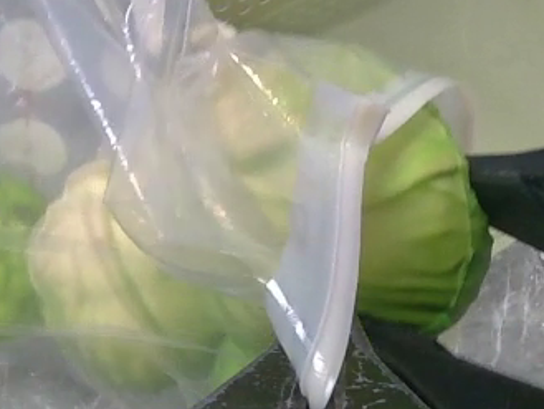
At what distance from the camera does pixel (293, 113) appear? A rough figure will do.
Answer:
16 cm
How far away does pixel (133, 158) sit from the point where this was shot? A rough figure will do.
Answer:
18 cm
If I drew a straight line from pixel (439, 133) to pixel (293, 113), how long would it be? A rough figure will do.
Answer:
4 cm
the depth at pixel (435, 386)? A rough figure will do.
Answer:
13 cm
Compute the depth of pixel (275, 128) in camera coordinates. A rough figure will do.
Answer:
16 cm
